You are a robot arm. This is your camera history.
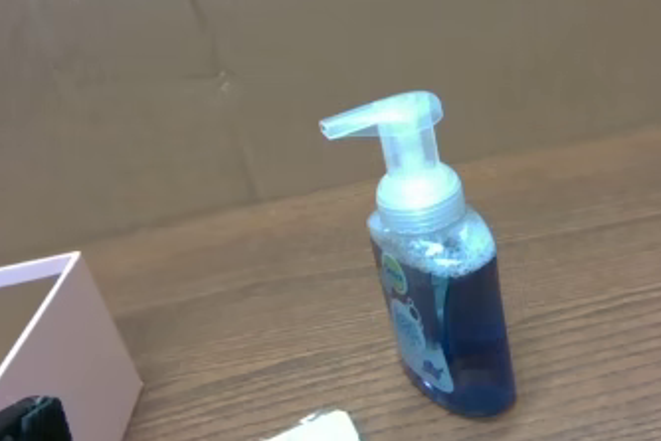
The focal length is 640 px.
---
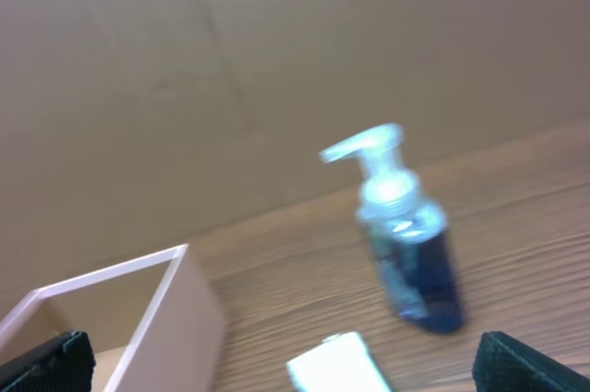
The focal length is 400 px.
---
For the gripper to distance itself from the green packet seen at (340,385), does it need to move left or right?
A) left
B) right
A

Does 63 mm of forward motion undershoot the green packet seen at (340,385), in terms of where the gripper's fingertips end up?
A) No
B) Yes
B

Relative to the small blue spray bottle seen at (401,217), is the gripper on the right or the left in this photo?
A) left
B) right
A

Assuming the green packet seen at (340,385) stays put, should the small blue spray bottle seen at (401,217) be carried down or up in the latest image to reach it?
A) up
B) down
B

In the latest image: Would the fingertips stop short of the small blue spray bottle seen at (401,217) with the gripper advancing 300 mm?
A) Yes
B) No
B

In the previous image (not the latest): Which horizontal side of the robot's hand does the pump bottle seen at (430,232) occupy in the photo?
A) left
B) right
B

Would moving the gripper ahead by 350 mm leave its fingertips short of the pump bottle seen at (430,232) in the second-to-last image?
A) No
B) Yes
A

